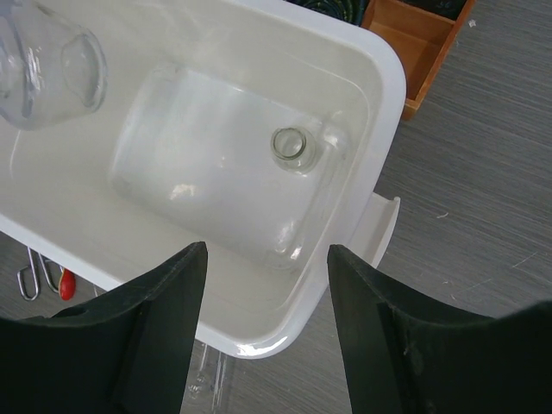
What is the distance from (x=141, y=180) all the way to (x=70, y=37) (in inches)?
9.69

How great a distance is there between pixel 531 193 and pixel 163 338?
40.1 cm

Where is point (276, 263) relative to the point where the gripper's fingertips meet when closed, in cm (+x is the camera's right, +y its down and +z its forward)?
(0.8, 4.4, 25.0)

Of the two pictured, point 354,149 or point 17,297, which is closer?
point 354,149

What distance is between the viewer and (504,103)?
0.357 metres

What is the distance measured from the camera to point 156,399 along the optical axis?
0.087 meters

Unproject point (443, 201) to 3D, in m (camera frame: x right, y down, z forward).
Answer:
(0.188, -0.010, 0.368)

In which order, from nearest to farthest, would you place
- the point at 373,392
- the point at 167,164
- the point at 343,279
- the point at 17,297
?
1. the point at 373,392
2. the point at 343,279
3. the point at 167,164
4. the point at 17,297

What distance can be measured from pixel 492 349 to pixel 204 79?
433mm

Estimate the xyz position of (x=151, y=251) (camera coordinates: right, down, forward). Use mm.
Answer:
(-115, 39, 323)

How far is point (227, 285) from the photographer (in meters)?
0.317

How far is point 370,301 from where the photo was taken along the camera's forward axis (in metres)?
0.086

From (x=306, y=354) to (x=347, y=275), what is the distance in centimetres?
31.8

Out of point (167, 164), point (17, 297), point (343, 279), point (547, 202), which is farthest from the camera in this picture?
point (17, 297)

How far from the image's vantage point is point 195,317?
0.130 metres

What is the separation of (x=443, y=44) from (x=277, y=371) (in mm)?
396

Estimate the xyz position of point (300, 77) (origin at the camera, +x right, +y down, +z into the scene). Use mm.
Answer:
(26, -118, 297)

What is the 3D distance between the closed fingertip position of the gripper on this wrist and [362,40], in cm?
15.2

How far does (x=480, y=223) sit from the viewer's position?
36.0cm

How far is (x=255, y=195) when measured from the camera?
406mm

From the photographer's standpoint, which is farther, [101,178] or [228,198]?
[101,178]

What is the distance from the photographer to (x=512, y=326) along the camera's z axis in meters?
0.041

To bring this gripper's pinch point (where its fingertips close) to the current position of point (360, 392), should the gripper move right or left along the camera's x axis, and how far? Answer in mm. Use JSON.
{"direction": "right", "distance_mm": 28}

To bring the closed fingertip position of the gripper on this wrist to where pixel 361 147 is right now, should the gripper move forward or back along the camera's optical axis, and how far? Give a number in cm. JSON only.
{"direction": "forward", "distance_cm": 8.2}

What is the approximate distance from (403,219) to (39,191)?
15.04 inches

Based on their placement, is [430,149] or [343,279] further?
[430,149]

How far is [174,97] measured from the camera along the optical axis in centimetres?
42.9
